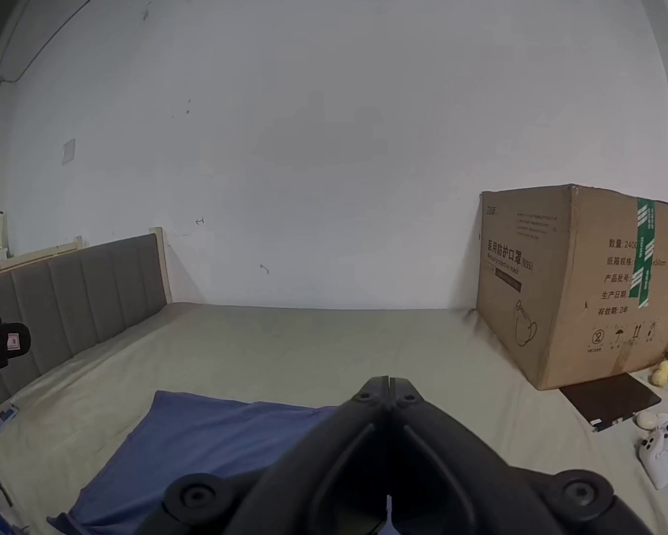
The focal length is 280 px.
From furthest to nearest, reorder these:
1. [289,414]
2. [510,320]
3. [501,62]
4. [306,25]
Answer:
[306,25] > [501,62] > [510,320] > [289,414]

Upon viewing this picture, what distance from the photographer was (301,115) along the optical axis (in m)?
1.046

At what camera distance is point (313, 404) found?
0.578 m

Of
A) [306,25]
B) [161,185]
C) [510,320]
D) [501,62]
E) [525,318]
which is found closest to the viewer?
[525,318]

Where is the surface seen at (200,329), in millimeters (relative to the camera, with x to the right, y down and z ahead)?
(-521, 235, 991)

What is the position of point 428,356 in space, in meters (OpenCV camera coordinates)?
(0.264, 0.259, 0.740)

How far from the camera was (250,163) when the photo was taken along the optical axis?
113.0 cm

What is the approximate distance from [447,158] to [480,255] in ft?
1.390

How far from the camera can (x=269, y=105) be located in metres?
1.059

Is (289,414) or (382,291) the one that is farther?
(382,291)

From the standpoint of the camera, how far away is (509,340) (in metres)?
0.712

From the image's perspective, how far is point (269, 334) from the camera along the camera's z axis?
943mm

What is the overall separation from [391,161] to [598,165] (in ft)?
3.296

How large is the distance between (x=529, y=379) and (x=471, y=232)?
0.650 m

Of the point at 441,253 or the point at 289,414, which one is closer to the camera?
the point at 289,414

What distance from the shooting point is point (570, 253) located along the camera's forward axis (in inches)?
16.80

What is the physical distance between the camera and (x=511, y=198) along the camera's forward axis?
2.341 feet

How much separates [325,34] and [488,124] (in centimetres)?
81.3

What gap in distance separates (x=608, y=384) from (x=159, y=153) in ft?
6.568

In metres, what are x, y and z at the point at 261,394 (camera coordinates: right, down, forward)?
(-0.184, 0.301, 0.617)

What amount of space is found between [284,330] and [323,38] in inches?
47.92

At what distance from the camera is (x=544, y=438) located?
1.179 ft

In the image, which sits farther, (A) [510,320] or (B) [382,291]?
(B) [382,291]
